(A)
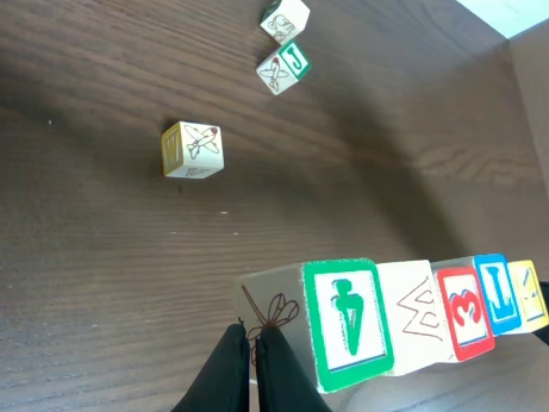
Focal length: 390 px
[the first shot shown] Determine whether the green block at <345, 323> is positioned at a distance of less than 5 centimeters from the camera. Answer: no
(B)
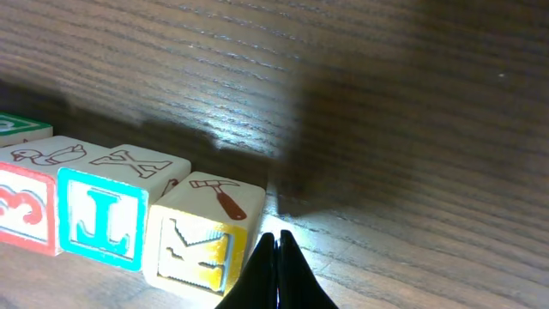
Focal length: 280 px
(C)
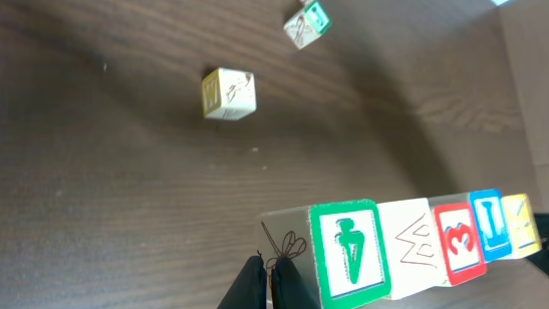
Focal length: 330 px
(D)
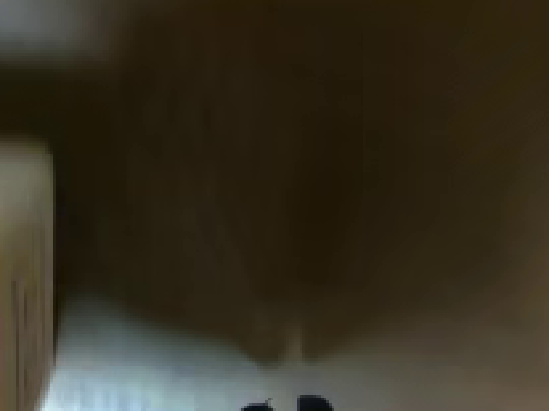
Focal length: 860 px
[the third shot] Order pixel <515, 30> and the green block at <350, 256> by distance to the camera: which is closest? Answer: The green block at <350, 256> sits closer.
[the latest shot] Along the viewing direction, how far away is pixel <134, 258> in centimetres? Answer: Looks like 10.4 centimeters.
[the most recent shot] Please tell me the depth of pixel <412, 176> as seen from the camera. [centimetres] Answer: About 10.4 centimeters.
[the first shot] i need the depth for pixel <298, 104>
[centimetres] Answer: About 37.3 centimeters.
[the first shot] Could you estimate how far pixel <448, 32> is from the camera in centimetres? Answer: The camera is 66.9 centimeters from pixel <448, 32>.
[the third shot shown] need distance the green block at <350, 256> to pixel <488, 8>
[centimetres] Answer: approx 94.3 centimeters
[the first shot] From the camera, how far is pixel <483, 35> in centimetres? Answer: I'd say 78.7 centimeters.
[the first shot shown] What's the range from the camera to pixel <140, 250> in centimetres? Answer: Roughly 24.2 centimeters from the viewpoint.
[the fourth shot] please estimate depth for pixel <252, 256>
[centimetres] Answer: It's about 10.5 centimeters away.
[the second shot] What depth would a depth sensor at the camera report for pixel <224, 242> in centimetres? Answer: Around 7.8 centimeters.
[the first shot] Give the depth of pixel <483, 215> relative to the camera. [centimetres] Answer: Roughly 60.2 centimeters from the viewpoint.
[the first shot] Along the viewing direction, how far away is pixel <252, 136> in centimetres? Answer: About 32.6 centimeters.
